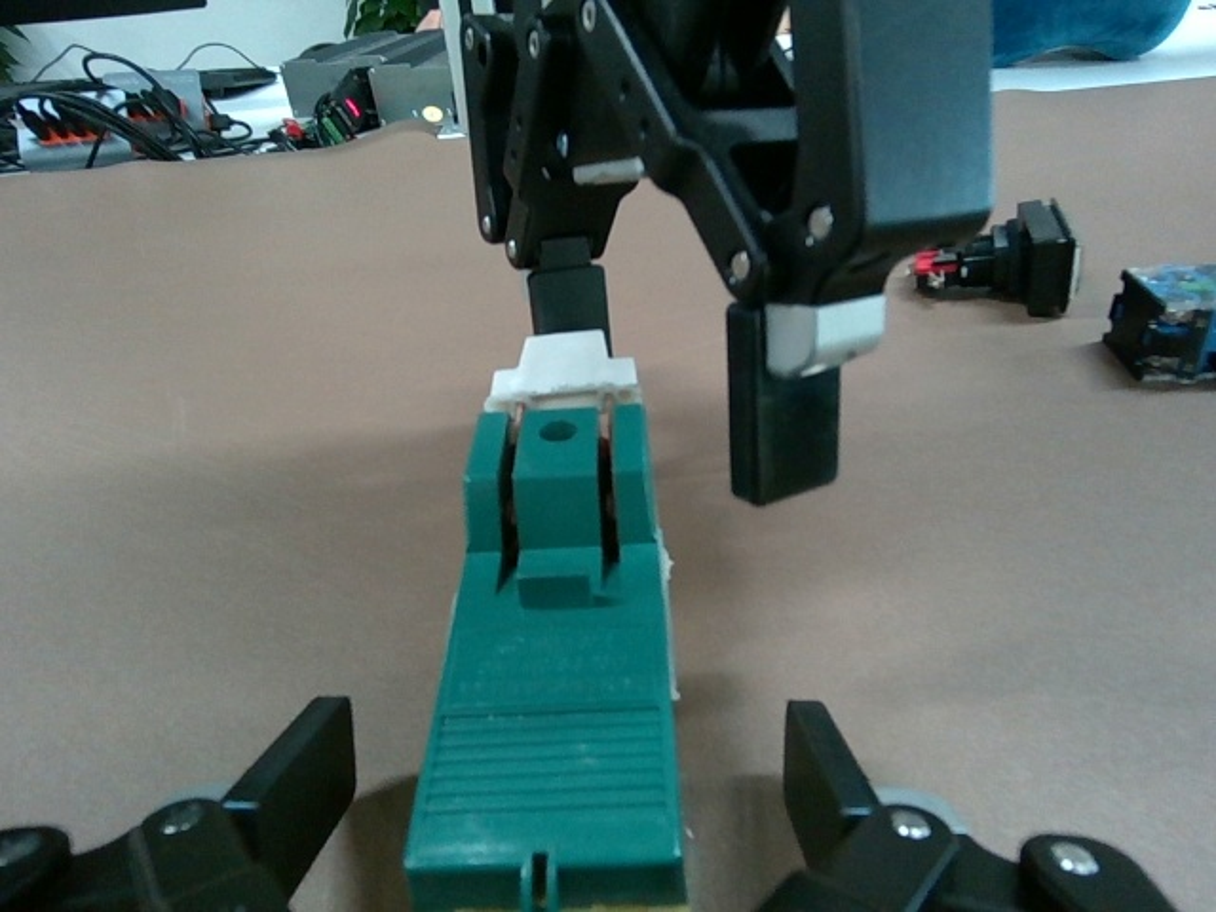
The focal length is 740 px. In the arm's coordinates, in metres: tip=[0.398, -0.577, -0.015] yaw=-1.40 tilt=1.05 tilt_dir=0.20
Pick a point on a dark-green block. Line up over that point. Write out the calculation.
Dark-green block: at (553, 705)
Where the gripper would land: (567, 742)
Offset right in the image ≈ 0.002 m
Offset up in the image ≈ -0.019 m (measured parallel to the ground, though from here the point appears above the landing spot)
Image right, in the arm's axes = (cos(yaw), sin(yaw)) = (cos(-1.40), sin(-1.40)) = (0.170, -0.985)
Image up, in the arm's axes = (-sin(yaw), cos(yaw)) = (0.985, 0.170)
Move = offset right * image right + offset up * image up = 0.002 * (0.170, -0.985) + (-0.019) * (0.985, 0.170) = (-0.018, -0.005) m
New position = tip + move = (0.398, -0.577) + (-0.018, -0.005) = (0.380, -0.582) m
Length of the move = sqrt((-0.018)^2 + (-0.005)^2) = 0.019 m
Lined up before moving (within 0.02 m)? 0.019 < 0.02, so yes
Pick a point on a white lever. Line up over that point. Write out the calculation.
White lever: at (565, 371)
Where the gripper would land: (567, 742)
Offset right in the image ≈ 0.002 m
Offset up in the image ≈ 0.069 m
Image right, in the arm's axes = (cos(yaw), sin(yaw)) = (cos(-1.40), sin(-1.40)) = (0.170, -0.985)
Image up, in the arm's axes = (-sin(yaw), cos(yaw)) = (0.985, 0.170)
Move = offset right * image right + offset up * image up = 0.002 * (0.170, -0.985) + 0.069 * (0.985, 0.170) = (0.068, 0.010) m
New position = tip + move = (0.398, -0.577) + (0.068, 0.010) = (0.466, -0.567) m
Length of the move = sqrt(0.068^2 + 0.010^2) = 0.069 m
Lined up before moving (within 0.02 m)? 0.069 >= 0.02, so no
